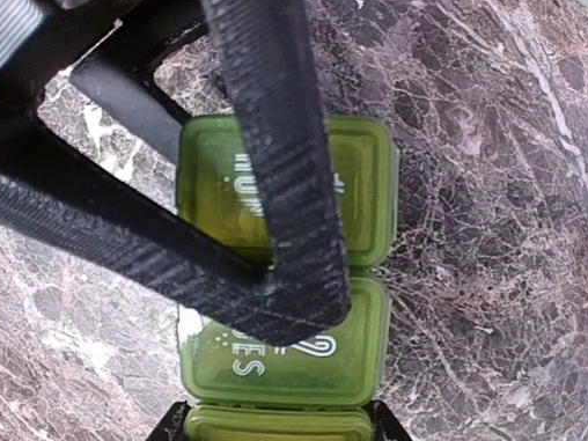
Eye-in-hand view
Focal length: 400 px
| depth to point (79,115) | 15.1 cm. |
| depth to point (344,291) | 6.5 cm. |
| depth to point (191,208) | 7.2 cm. |
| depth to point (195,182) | 7.2 cm. |
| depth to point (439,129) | 14.4 cm. |
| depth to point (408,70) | 14.5 cm. |
